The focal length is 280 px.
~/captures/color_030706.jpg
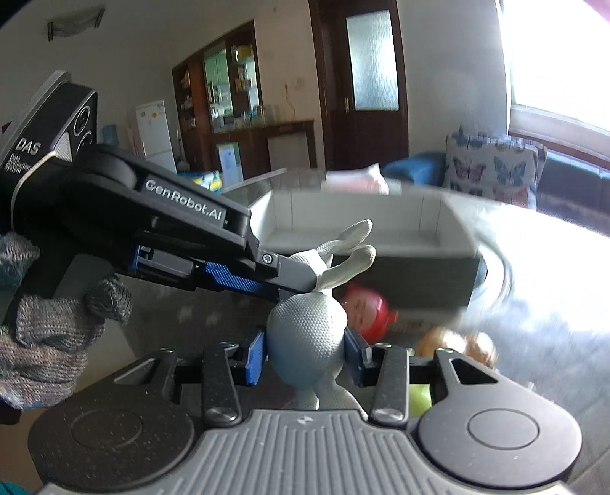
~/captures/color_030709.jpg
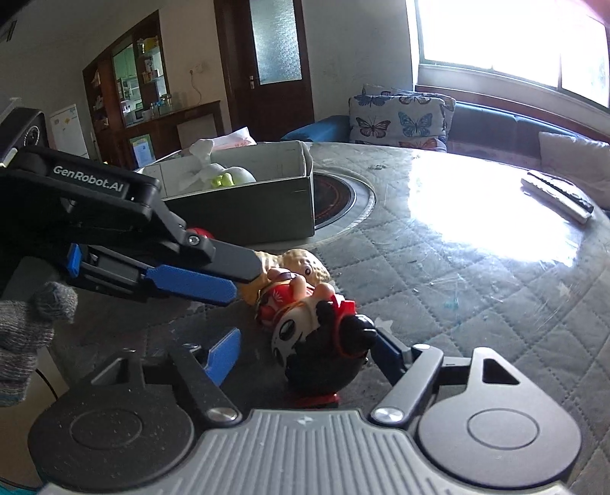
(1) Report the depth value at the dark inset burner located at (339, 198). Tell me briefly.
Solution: Maybe 38 cm.
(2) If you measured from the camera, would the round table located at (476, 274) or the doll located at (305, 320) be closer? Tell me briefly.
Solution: That's the doll.
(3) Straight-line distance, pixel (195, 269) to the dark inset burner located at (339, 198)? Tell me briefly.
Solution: Around 28 cm, point to point.
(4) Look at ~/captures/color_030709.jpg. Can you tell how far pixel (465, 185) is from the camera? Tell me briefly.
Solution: The camera is 39 cm from pixel (465, 185).
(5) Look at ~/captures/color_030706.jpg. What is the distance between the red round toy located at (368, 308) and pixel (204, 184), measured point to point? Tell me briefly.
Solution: It's about 45 cm.
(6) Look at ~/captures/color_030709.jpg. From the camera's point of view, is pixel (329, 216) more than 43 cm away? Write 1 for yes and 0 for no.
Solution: 0
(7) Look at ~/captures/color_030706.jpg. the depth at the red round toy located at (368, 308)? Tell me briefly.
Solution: 24 cm, roughly.
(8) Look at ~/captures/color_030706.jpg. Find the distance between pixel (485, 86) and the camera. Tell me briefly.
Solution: Pixel (485, 86) sits about 134 cm away.
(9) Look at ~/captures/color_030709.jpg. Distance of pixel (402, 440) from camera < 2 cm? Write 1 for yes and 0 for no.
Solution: 0
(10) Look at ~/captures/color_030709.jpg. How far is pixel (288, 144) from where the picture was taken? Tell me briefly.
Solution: The depth is 41 cm.
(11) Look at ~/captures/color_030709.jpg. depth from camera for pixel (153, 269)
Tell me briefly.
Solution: 16 cm, roughly.
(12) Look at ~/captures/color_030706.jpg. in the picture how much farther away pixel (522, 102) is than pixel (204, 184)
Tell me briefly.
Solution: By about 105 cm.
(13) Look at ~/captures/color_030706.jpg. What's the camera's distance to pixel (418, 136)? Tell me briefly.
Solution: The camera is 186 cm from pixel (418, 136).
